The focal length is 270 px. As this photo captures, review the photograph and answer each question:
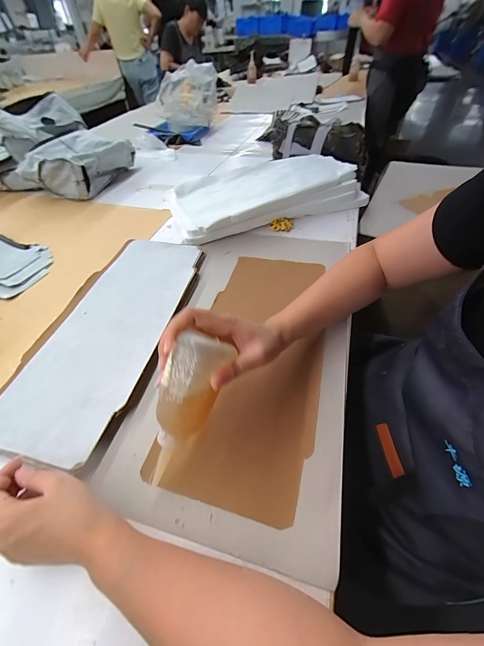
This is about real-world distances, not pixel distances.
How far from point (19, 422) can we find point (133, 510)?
178 mm

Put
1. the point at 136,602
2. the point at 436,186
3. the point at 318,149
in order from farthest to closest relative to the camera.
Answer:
the point at 436,186 > the point at 318,149 > the point at 136,602

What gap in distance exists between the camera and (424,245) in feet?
1.07

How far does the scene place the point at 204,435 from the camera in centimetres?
32.6

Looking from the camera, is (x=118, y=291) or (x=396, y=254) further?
(x=118, y=291)

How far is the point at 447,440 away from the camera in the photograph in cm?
25.5

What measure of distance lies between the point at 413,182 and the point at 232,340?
947mm

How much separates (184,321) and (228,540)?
0.22 metres

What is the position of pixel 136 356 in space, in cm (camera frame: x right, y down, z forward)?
(-15.4, 4.8, 39.7)

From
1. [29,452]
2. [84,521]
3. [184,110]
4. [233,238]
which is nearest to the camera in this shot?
[84,521]

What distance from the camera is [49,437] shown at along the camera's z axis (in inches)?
12.62

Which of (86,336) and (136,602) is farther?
(86,336)

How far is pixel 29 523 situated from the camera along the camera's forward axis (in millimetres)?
233

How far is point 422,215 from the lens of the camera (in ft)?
1.09

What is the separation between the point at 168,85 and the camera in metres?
1.05

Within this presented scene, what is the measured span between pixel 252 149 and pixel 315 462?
1.10 m

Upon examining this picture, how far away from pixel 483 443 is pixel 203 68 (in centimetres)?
138.1

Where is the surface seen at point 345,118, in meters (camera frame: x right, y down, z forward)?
(0.506, -1.001, 1.331)

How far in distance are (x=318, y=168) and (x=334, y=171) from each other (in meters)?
0.04

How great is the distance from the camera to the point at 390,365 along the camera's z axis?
437mm

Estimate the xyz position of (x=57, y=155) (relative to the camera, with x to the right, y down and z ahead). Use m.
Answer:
(-0.480, -0.436, 0.709)

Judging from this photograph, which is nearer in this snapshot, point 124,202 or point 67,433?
point 67,433

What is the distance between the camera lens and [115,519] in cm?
24.9
